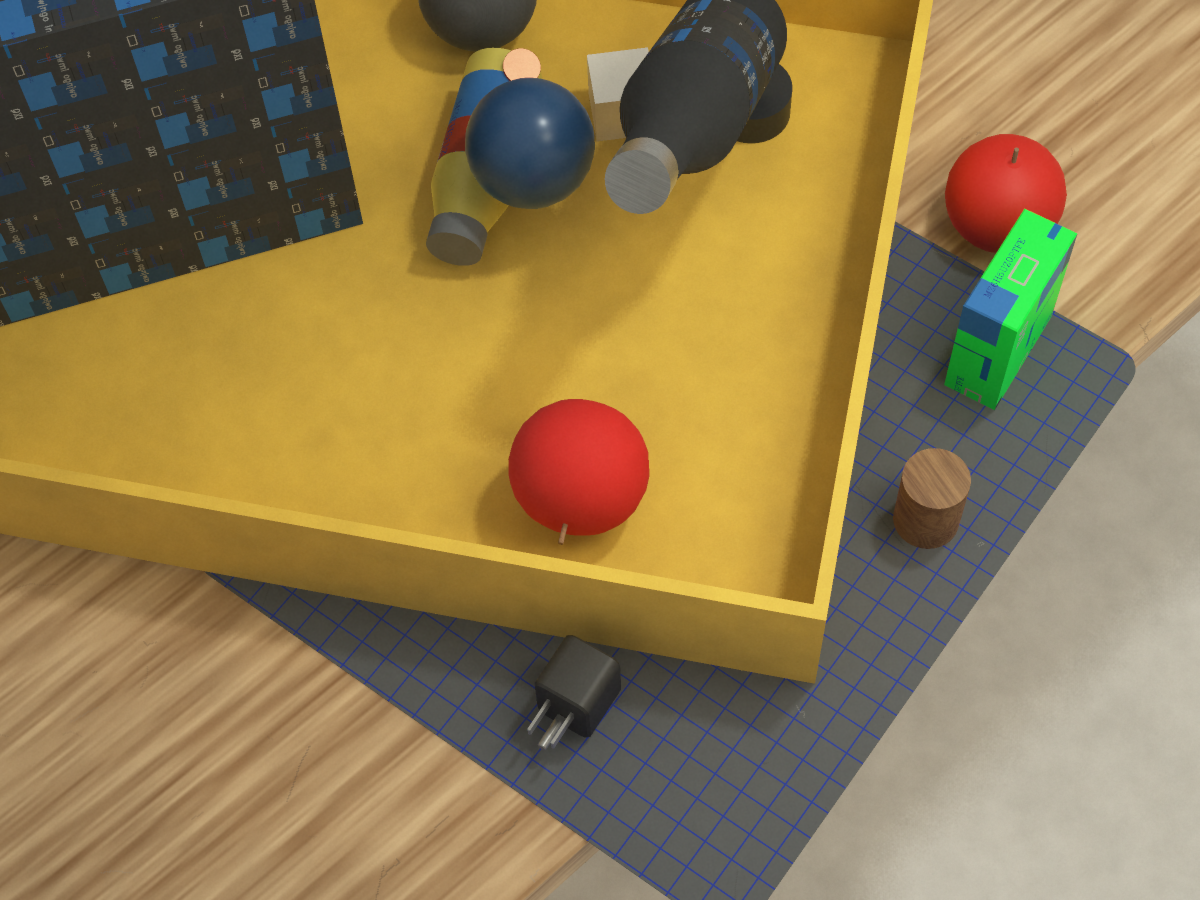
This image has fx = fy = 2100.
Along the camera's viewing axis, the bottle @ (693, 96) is 38.5 inches out.
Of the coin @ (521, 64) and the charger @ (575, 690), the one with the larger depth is the coin.
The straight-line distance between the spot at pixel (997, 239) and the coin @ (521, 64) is 10.6 inches.
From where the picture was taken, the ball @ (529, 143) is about 41.0 inches away.
